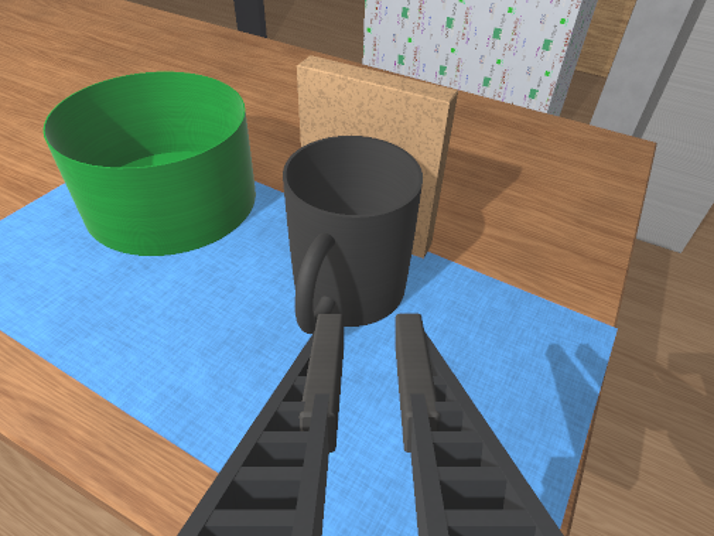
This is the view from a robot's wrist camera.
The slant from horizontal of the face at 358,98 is 90°.
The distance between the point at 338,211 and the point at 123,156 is 212 millimetres.
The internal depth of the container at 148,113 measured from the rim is 74 millimetres.
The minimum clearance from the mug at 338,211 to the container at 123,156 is 64 millimetres.
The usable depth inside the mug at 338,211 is 91 millimetres.
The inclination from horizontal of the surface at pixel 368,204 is 89°.
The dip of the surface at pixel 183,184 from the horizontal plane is 90°.
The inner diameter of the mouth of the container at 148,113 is 134 millimetres.
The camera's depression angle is 45°.
